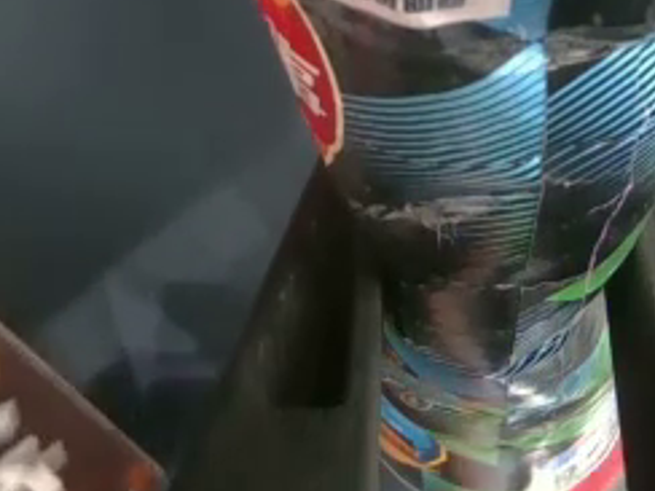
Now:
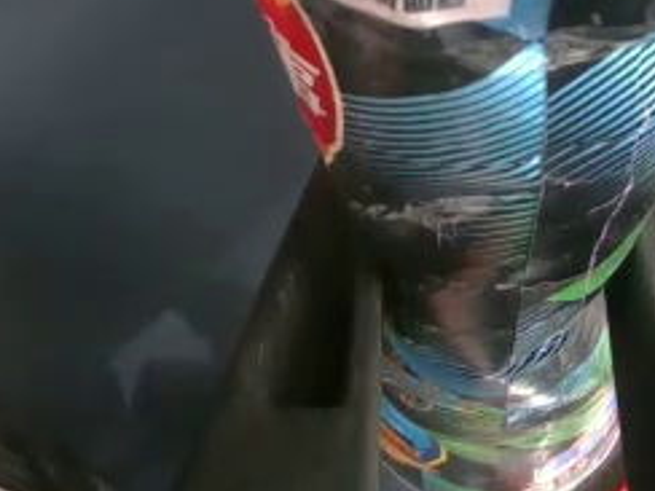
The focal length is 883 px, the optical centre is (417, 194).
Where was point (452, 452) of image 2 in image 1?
moved
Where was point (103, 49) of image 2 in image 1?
out of view
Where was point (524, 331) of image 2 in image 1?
on the gripper
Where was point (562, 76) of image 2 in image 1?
on the gripper
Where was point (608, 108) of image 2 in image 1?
on the gripper
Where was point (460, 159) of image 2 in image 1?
on the gripper
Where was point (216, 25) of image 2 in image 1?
out of view
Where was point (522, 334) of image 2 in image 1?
on the gripper
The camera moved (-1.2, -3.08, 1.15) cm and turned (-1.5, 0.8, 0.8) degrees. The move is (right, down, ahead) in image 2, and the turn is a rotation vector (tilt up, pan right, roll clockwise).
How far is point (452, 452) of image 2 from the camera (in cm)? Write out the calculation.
In image 1: it moved, so can't triangulate
Depth by eye ≈ 12.8 cm
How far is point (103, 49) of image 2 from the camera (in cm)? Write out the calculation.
In image 1: out of view, so can't triangulate
Depth by eye ≈ 33.0 cm
